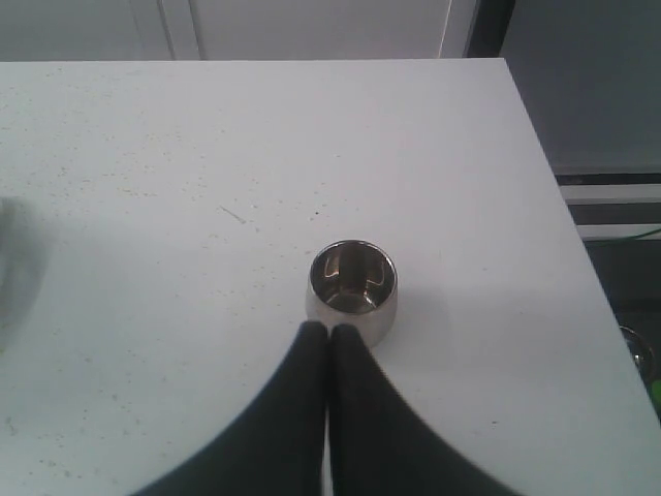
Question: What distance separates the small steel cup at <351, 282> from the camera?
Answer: Estimated at 43.5 centimetres.

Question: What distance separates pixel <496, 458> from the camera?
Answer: Estimated at 37.3 centimetres.

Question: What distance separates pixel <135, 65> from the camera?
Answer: Estimated at 68.4 centimetres.

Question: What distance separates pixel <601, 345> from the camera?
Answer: Estimated at 42.7 centimetres.

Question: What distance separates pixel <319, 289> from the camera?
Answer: Estimated at 42.1 centimetres.

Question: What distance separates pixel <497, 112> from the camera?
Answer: Estimated at 61.9 centimetres.

